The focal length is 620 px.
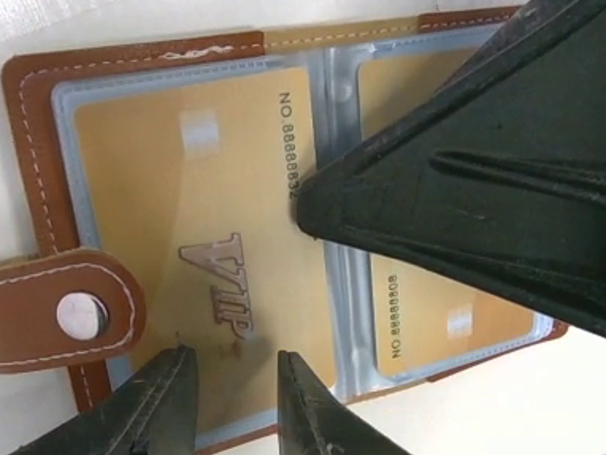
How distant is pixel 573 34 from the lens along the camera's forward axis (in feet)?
0.394

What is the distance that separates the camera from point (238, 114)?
0.480 ft

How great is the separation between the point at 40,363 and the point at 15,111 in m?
0.052

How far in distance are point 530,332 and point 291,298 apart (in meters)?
0.091

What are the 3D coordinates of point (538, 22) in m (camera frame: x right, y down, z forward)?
(0.044, -0.038, 0.125)

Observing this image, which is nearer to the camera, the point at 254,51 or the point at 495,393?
the point at 254,51

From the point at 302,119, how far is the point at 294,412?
0.078m

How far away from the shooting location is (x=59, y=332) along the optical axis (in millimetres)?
116

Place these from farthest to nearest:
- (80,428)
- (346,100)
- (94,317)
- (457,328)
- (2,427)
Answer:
(457,328) → (346,100) → (2,427) → (94,317) → (80,428)

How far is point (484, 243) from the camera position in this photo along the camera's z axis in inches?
5.47

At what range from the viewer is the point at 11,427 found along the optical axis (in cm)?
13.7

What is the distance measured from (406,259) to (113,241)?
67 millimetres

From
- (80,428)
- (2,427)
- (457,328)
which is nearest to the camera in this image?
(80,428)

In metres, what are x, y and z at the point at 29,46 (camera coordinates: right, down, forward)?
(-0.056, -0.037, 0.127)

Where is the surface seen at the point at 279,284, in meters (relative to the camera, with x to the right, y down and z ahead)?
(-0.006, 0.015, 0.159)

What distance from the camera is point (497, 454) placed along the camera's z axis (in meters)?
0.225

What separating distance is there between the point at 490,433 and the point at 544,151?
0.129 metres

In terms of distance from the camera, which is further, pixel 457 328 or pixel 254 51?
pixel 457 328

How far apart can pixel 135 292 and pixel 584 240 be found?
0.295 ft

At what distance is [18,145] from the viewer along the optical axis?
0.415 feet

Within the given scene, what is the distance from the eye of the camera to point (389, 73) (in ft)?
0.538

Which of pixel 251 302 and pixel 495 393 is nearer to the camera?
pixel 251 302

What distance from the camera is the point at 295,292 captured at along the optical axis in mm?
162
